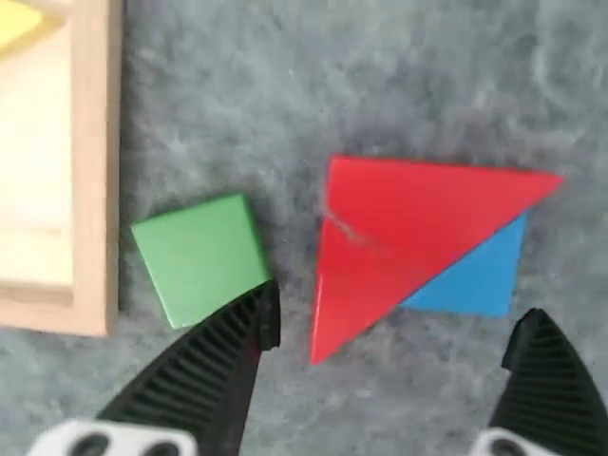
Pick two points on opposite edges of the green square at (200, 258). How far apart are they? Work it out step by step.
Physical size ≈ 3.6 cm
Edge pixels: (151, 279), (256, 236)
Size in pixels = √((256 - 151)² + (279 - 236)²) = 113 px
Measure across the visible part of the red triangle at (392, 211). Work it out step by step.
Physical size ≈ 4.3 cm
Edge pixels: (352, 157), (438, 273)
Size in pixels = √((438 - 352)² + (273 - 157)²) = 144 px
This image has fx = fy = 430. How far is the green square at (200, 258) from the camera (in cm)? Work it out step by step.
Depth = focal length × physical size / size in pixels = 430 × 3.6 / 113 = 13.7 cm
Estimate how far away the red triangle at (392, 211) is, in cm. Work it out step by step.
Depth = focal length × physical size / size in pixels = 430 × 4.3 / 144 = 12.8 cm
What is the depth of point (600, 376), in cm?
15.3
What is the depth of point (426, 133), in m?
0.132
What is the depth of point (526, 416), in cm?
8.1
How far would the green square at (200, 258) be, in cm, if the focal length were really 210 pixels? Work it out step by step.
Depth = focal length × physical size / size in pixels = 210 × 3.6 / 113 = 6.7 cm
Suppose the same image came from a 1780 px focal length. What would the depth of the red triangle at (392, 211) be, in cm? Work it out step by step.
Depth = focal length × physical size / size in pixels = 1780 × 4.3 / 144 = 53.2 cm
